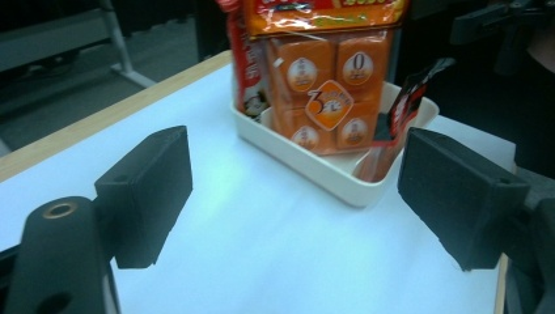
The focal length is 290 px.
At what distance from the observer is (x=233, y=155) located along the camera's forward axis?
389 millimetres

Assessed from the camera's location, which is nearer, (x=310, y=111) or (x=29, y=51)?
(x=310, y=111)

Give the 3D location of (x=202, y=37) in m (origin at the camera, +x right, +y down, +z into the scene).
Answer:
(-0.393, -0.627, 1.478)

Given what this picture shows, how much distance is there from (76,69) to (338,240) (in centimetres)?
209.0

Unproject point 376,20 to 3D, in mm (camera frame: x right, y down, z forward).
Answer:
(109, -152, 313)

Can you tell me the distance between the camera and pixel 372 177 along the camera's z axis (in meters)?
0.316

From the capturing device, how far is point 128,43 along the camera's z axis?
2.071 metres

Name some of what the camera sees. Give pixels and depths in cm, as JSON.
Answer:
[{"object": "bag", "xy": [321, 84], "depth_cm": 33.2}]

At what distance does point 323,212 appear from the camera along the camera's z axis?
32.9cm

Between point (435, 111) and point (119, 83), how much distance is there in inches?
71.80

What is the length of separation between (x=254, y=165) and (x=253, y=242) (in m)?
0.112

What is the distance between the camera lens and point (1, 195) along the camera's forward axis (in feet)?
1.053

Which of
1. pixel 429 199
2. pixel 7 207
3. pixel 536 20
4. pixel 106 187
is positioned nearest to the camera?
pixel 106 187

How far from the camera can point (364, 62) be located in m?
0.328

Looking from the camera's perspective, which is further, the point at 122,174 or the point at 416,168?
the point at 416,168

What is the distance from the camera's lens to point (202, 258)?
281 millimetres

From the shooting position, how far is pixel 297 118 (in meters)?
0.342

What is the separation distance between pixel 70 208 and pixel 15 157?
42.9 cm
